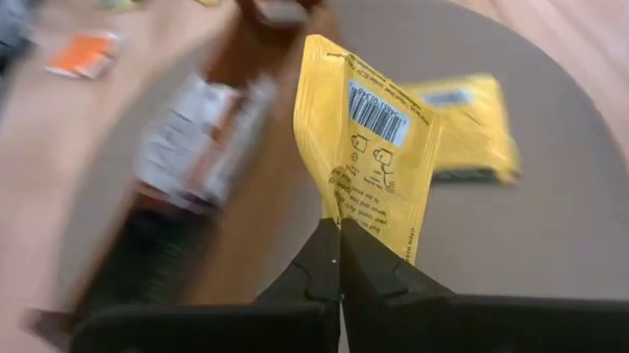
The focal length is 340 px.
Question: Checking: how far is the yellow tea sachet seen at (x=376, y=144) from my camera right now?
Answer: about 12.1 cm

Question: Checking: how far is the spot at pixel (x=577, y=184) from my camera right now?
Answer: about 18.2 cm

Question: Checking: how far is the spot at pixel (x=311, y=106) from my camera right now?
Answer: about 11.0 cm

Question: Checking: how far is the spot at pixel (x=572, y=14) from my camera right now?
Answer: about 23.1 cm

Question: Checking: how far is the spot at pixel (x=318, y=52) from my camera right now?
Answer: about 11.7 cm

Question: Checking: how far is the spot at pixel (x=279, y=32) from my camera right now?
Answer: about 25.9 cm

